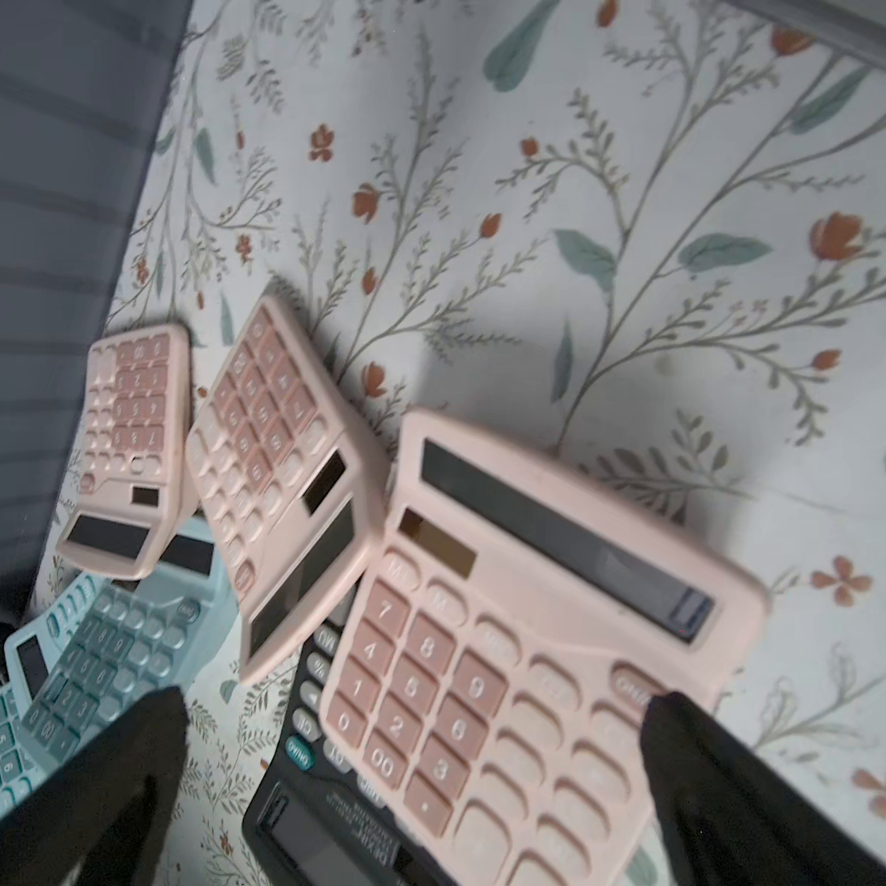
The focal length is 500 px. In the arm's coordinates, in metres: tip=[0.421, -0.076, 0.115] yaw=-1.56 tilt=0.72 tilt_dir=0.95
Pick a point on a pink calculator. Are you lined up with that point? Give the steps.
Pink calculator: at (541, 607)
Going straight down, the gripper lands at: (561, 594)
Gap right in the image: about -0.006 m
Gap up in the image: about -0.006 m
Image right, in the arm's axes = (cos(yaw), sin(yaw)) = (cos(-1.56), sin(-1.56)) = (0.011, -1.000)
Image up, in the arm's axes = (-sin(yaw), cos(yaw)) = (1.000, 0.011)
Move = gap right * image right + gap up * image up = -0.006 * (0.011, -1.000) + (-0.006) * (1.000, 0.011) = (-0.006, 0.006) m
Goal = tip + move = (0.421, -0.076) + (-0.006, 0.006) = (0.415, -0.070) m
Length of the move = sqrt((-0.006)^2 + 0.006^2) = 0.008 m
Lined up (within 0.02 m)? 0.008 < 0.02, so yes
